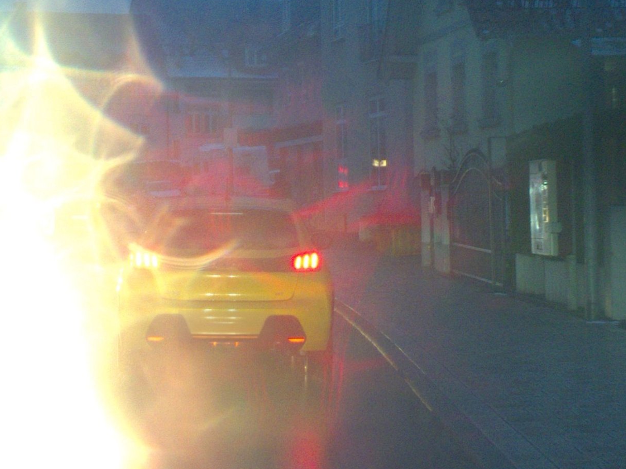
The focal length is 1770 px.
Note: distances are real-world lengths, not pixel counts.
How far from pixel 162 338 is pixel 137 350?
0.81ft

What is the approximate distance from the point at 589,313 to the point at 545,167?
341 cm

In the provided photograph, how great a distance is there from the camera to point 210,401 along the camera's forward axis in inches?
510

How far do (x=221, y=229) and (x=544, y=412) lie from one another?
2.95 metres

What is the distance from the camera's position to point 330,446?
43.0 ft

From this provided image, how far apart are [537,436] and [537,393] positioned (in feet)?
7.33

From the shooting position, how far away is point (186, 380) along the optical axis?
13016 millimetres

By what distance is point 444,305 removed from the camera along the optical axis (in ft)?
69.0

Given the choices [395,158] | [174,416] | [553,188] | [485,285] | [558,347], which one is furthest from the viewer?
[395,158]

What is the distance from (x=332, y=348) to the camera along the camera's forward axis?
13185 mm

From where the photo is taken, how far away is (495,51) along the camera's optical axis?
31.9 m

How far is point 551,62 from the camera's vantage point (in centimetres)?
2969

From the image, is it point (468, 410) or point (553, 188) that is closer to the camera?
point (468, 410)

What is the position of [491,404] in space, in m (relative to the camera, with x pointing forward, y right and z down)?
(12.11, 1.21, 1.15)

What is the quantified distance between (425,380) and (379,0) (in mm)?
34113

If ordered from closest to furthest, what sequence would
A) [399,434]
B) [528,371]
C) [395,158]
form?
1. [399,434]
2. [528,371]
3. [395,158]

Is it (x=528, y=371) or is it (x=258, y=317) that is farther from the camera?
(x=528, y=371)

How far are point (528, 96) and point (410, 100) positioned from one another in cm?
1475

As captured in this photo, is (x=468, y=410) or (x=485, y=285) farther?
(x=485, y=285)

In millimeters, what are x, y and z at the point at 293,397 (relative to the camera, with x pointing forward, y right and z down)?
(13063, -141, 1197)

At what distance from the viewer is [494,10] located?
29728 millimetres

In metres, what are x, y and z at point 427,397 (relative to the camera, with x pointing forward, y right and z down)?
(12.87, 0.83, 1.18)

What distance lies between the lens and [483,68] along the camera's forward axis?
107ft
